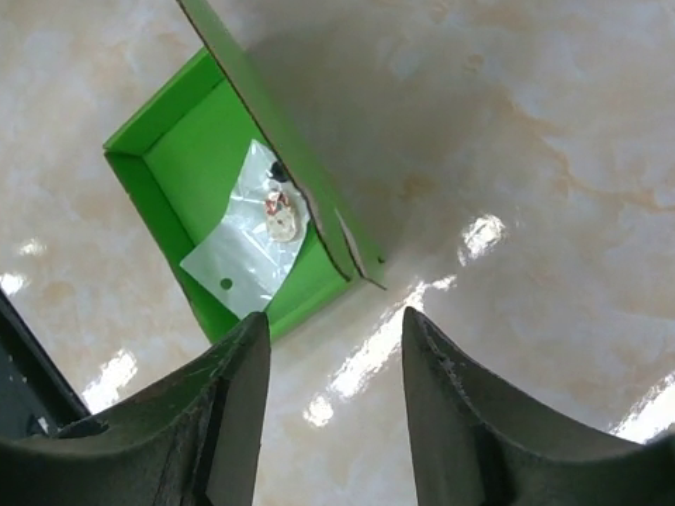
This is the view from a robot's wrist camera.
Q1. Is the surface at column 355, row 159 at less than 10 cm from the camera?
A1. no

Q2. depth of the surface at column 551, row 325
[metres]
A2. I'd estimate 0.218 m.

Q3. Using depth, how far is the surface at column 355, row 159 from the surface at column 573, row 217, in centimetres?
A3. Around 9.6 cm.

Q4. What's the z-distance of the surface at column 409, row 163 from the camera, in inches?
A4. The surface at column 409, row 163 sits about 9.5 in away.

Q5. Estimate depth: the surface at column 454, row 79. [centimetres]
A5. Maybe 23.4 cm.

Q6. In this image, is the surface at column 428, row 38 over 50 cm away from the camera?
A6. no

